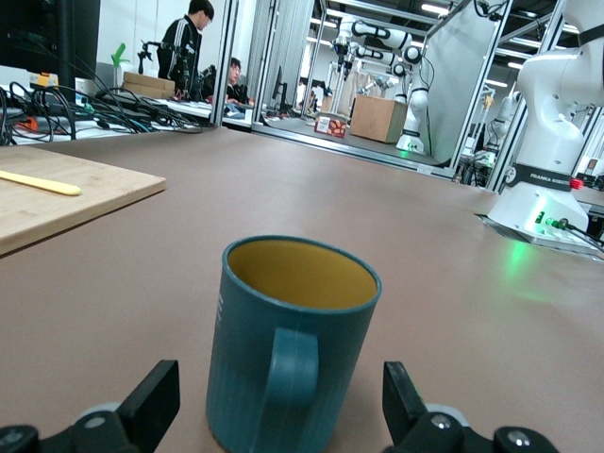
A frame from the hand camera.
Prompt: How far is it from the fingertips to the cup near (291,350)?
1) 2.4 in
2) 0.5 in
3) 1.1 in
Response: 3

